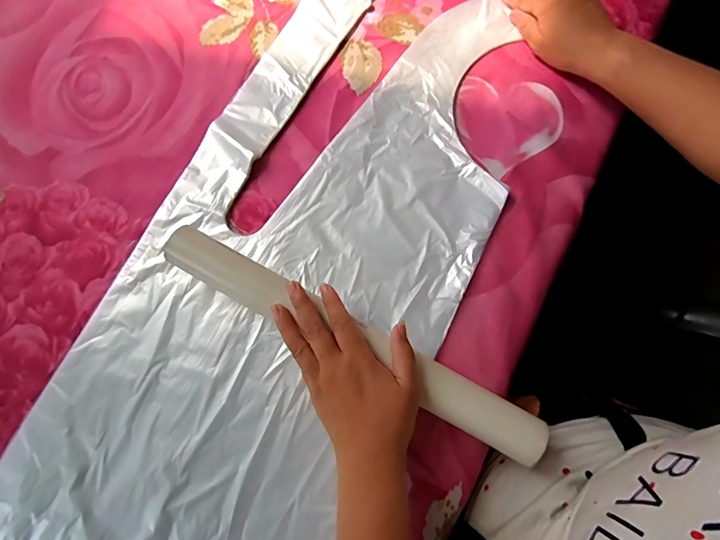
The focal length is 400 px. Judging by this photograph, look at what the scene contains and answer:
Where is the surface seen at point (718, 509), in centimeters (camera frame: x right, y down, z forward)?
(17.4, 11.6, 19.3)

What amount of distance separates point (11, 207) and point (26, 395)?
0.192 m

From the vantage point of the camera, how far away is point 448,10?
0.444 metres

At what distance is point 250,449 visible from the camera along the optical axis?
353 millimetres

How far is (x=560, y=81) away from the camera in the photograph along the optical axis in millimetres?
420

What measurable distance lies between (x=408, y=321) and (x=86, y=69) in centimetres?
45.1

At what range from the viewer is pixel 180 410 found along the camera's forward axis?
14.14 inches

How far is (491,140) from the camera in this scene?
413 millimetres

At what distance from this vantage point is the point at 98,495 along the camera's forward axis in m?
0.348

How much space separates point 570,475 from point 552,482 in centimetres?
1.6

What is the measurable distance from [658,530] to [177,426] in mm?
351

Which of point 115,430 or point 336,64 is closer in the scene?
point 115,430

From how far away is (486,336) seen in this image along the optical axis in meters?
0.370

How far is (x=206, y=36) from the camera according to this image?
0.451 metres

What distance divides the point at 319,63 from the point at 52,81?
29.8 centimetres

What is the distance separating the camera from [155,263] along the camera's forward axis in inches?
15.47

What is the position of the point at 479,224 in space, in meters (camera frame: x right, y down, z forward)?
(0.117, -0.045, 0.389)

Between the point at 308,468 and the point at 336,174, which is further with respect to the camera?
the point at 336,174

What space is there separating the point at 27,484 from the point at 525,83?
0.605m

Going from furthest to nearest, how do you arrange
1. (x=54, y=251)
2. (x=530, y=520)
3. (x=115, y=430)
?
1. (x=54, y=251)
2. (x=115, y=430)
3. (x=530, y=520)

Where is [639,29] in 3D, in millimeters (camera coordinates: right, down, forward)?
(307, -264, 437)

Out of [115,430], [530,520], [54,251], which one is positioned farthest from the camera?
[54,251]

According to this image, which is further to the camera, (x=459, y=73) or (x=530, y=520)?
(x=459, y=73)
